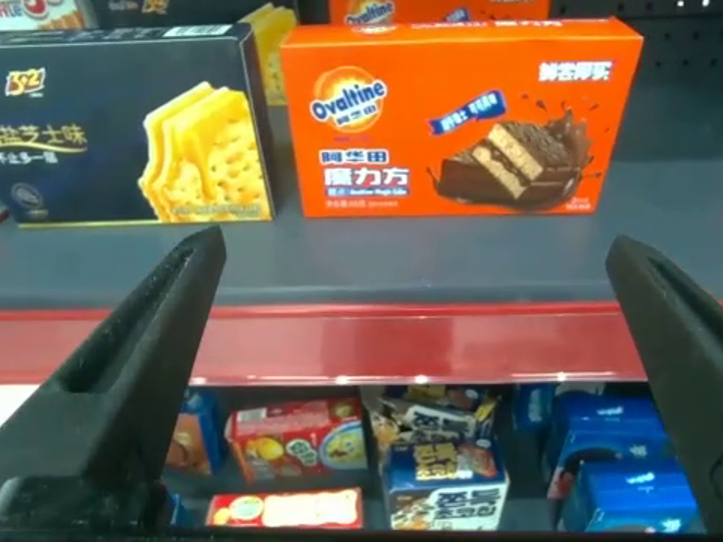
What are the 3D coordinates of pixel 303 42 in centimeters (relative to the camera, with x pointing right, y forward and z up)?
(-2.8, 24.2, 11.1)

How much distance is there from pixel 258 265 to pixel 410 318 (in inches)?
3.49

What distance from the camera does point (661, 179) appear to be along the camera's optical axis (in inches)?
12.72

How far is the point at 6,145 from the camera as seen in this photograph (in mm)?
280

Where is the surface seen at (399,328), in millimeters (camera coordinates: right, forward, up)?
(19, 245, -29)

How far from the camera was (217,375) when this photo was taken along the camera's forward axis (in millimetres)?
258

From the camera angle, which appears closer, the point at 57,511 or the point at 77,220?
the point at 57,511

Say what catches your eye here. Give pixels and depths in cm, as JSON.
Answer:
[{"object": "orange cake box", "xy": [460, 112], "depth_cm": 25.7}]

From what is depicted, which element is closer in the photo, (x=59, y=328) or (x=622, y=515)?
(x=59, y=328)

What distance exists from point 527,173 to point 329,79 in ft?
0.399

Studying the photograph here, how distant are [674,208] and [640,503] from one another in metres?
0.297

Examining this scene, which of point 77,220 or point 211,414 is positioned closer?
point 77,220

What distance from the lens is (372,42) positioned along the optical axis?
0.784 ft

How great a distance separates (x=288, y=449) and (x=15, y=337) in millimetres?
374

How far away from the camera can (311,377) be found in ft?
0.837

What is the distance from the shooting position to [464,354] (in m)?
0.248

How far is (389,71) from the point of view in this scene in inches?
9.71

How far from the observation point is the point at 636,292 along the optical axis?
10.8 cm
